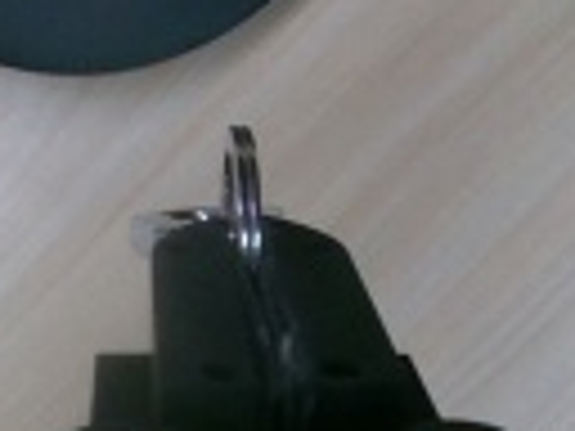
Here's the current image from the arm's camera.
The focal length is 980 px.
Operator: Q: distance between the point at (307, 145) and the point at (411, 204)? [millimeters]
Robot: 34 millimeters
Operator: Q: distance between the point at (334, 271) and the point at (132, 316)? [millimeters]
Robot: 171 millimeters
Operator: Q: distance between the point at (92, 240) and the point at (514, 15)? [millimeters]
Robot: 132 millimeters
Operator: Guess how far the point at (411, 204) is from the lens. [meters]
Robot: 0.28 meters
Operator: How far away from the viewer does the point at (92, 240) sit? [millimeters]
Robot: 266 millimeters
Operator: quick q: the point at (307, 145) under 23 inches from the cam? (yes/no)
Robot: Yes
